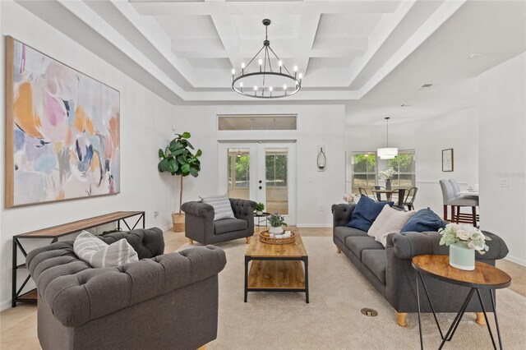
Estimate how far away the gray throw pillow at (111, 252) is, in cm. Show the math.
Edge pixels: (73, 245), (138, 258)
Real size: about 39.6 cm
Apparent size = sqrt((138 - 73)^2 + (258 - 245)^2) = 66 px
Focal length: about 260 px
Depth = focal length * real size / apparent size = 260 * 39.6 / 66 = 156.0 cm
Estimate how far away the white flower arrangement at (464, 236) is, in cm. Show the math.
Edge pixels: (439, 229), (489, 240)
Real size: about 33.7 cm
Apparent size = sqrt((489 - 439)^2 + (240 - 229)^2) = 51 px
Depth = focal length * real size / apparent size = 260 * 33.7 / 51 = 171.8 cm
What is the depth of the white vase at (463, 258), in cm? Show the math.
Edge pixels: (462, 242), (462, 270)
Real size: about 18.0 cm
Apparent size = 270 - 242 = 28 px
Depth = focal length * real size / apparent size = 260 * 18.0 / 28 = 167.1 cm
